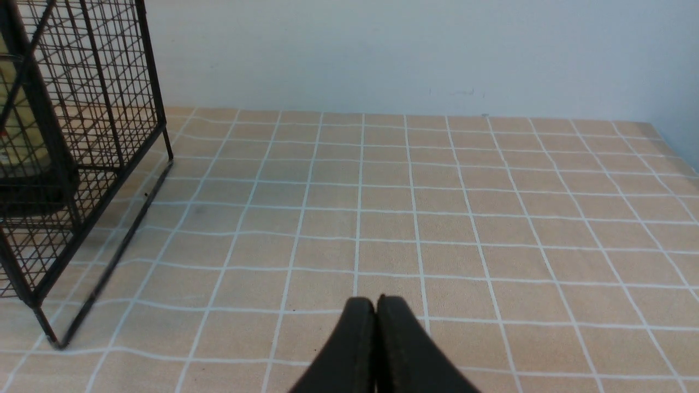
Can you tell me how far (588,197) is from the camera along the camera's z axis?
451mm

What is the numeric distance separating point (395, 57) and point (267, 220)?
25.0 cm

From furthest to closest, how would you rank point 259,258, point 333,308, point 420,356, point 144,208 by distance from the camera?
point 144,208 > point 259,258 > point 333,308 > point 420,356

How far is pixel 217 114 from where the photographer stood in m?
0.576

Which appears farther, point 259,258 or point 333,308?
point 259,258

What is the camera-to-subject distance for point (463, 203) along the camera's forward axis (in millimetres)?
437

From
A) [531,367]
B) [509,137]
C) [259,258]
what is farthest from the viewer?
[509,137]

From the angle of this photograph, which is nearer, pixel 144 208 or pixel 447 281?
pixel 447 281

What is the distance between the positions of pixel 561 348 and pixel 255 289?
0.202 meters

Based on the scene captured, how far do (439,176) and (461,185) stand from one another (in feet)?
0.077

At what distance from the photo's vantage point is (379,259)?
37.2 cm

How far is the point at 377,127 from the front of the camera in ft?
1.835

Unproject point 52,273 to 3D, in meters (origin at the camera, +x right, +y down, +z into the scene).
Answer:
(-0.181, 0.040, 0.293)

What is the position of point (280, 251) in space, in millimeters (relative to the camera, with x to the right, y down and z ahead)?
(-61, 35, 377)

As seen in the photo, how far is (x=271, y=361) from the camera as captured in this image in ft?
0.965

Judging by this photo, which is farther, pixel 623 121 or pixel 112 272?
pixel 623 121

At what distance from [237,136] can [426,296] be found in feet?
0.968

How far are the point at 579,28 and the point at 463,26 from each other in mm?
120

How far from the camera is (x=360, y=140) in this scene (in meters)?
0.530

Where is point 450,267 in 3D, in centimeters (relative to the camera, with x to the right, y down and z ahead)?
(6.7, 4.6, 36.7)

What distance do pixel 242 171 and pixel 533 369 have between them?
30.7 cm

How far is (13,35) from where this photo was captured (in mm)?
299

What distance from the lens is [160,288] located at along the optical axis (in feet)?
1.119
